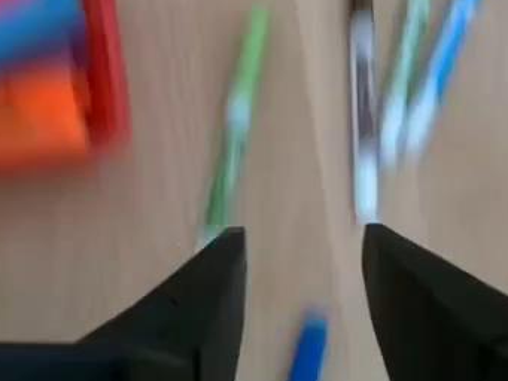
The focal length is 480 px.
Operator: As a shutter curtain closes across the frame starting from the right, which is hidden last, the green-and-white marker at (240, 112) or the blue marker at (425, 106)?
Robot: the green-and-white marker
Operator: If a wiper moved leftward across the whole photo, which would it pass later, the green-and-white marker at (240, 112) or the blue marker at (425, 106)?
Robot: the green-and-white marker
